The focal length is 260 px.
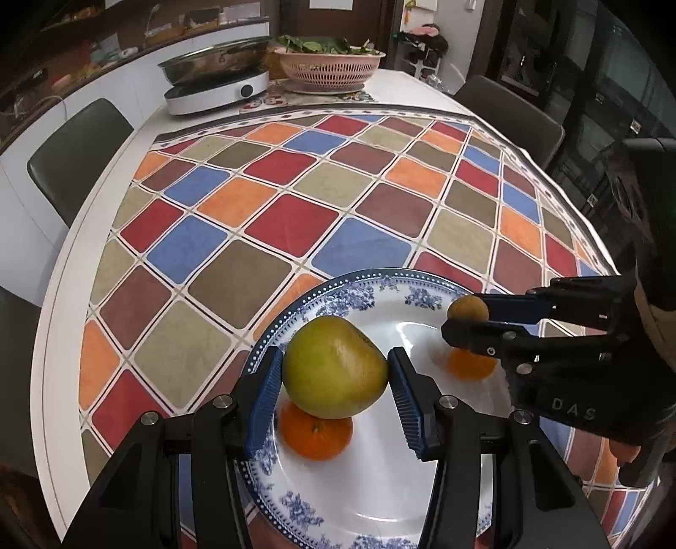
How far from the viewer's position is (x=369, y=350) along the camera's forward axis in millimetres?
109

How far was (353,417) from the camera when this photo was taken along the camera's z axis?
0.490ft

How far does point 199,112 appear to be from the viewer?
1.357ft

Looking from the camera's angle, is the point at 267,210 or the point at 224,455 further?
the point at 267,210

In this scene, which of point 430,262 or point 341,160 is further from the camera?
point 341,160

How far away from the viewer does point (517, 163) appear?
369 millimetres

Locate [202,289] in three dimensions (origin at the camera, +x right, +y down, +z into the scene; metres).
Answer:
(-0.109, 0.002, 0.195)

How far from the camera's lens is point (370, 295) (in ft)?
0.615

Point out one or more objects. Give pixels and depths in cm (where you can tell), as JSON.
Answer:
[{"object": "orange", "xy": [316, 437], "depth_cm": 11.7}, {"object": "checked multicoloured tablecloth", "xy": [295, 202], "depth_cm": 25.1}, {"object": "brown fruit", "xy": [467, 307], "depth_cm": 14.0}, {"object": "green-yellow apple", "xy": [333, 366], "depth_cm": 9.7}, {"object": "blue-and-white plate", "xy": [380, 486], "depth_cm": 12.5}, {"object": "steel pan", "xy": [217, 61]}]

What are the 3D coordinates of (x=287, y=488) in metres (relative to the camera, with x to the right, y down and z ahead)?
(-0.028, 0.118, 0.118)

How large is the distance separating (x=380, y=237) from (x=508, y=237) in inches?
6.37

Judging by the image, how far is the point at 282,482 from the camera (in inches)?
4.70

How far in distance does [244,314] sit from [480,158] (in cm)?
42.4

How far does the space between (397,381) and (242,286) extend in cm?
14.5

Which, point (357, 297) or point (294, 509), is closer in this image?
point (294, 509)

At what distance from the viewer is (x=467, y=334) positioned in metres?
0.131

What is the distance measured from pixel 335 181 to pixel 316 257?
11.1cm

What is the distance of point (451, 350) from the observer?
165 mm
